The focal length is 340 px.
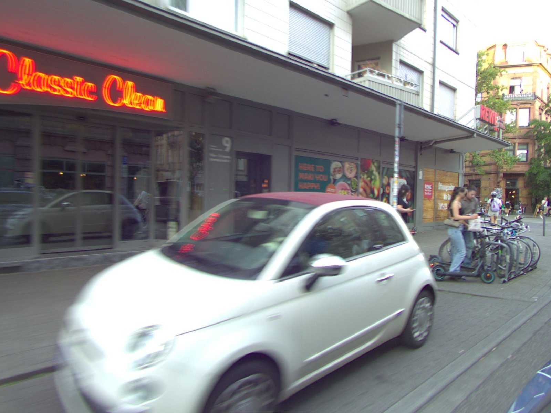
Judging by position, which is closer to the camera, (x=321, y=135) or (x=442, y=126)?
(x=321, y=135)

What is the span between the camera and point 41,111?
5.76 meters

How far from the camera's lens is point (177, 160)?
750 centimetres

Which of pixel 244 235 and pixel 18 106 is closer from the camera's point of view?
pixel 244 235

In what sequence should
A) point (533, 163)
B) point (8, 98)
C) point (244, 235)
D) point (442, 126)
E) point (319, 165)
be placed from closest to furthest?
point (244, 235), point (8, 98), point (319, 165), point (442, 126), point (533, 163)

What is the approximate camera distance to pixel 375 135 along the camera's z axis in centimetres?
1126

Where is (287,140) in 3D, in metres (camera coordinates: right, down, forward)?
(0.29, -1.61, 8.71)

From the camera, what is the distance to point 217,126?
744 centimetres

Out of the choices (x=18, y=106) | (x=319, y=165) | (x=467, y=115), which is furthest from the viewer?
(x=467, y=115)

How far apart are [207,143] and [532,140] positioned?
40.9 m

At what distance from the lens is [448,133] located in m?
12.2

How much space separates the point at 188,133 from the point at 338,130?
455 cm

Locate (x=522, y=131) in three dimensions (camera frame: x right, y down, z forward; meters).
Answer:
(26.27, -7.64, 36.34)

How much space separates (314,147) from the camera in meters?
9.39

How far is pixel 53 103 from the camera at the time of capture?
5.37 metres

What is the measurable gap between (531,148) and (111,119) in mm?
42624

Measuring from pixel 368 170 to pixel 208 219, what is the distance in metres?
8.77

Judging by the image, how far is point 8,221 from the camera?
24.4 ft

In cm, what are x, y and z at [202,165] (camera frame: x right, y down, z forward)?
(-157, -85, 737)

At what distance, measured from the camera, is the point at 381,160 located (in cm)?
1150

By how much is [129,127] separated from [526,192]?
43.0 metres

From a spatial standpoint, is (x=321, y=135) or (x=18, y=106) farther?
(x=321, y=135)

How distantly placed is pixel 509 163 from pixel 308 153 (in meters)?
31.1
